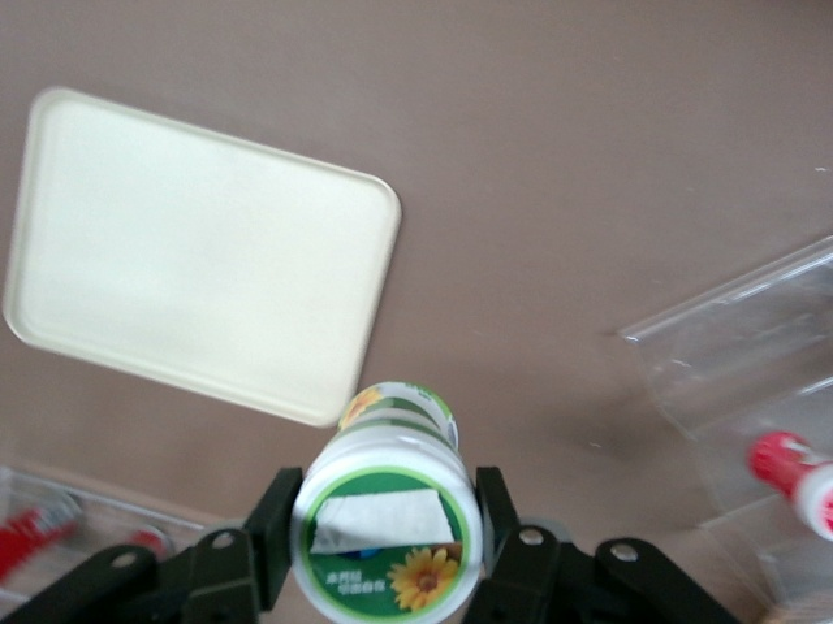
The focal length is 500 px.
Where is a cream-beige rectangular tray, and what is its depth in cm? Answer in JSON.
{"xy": [210, 263], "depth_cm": 52.3}
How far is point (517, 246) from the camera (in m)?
0.508
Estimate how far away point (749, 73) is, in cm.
47.3
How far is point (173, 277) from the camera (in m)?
0.527
